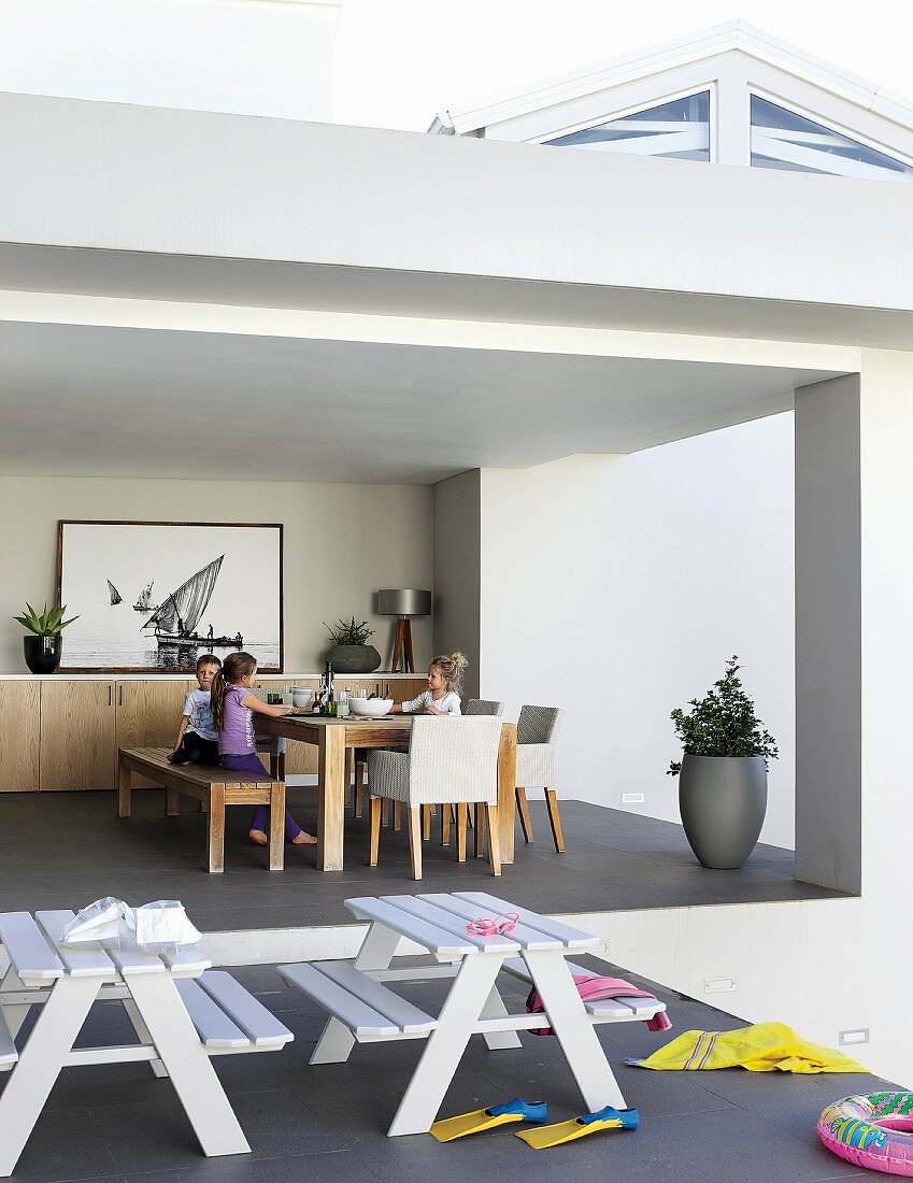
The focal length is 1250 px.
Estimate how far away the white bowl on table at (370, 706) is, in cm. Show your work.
Endpoints: (348, 707), (392, 708)
Real size ≈ 26.2 cm
Size in the image = √((392 − 348)² + (708 − 707)²) = 44 px
Distance from the camera = focal length × real size ÷ size in the image = 1250 × 26.2 ÷ 44 = 744.3 cm
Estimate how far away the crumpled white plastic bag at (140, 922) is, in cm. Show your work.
Endpoints: (63, 931), (201, 936)
Real size ≈ 35.3 cm
Size in the image = √((201 − 63)² + (936 − 931)²) = 138 px
Distance from the camera = focal length × real size ÷ size in the image = 1250 × 35.3 ÷ 138 = 319.7 cm
